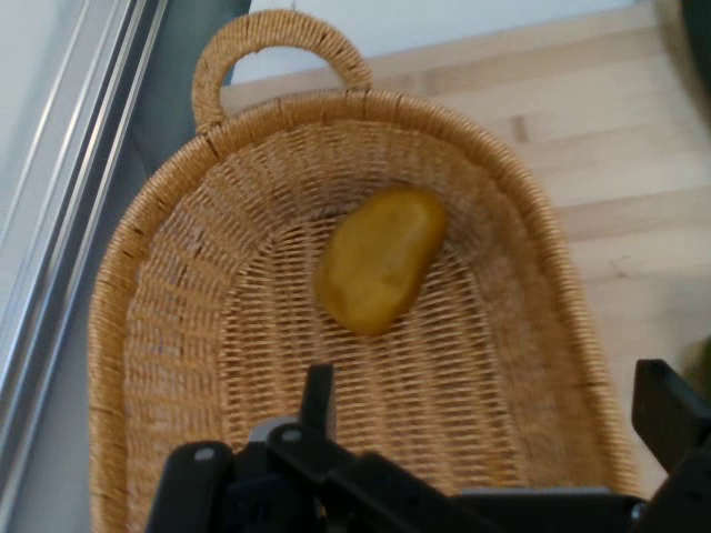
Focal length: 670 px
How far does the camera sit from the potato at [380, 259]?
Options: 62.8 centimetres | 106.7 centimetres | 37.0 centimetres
37.0 centimetres

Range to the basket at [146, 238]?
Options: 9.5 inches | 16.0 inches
16.0 inches

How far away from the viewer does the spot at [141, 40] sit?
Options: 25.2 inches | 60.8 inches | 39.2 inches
25.2 inches

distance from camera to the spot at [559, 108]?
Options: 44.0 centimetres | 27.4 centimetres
44.0 centimetres

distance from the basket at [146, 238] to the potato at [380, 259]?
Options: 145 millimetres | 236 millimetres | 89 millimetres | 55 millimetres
145 millimetres

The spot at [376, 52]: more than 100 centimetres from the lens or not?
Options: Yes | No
No

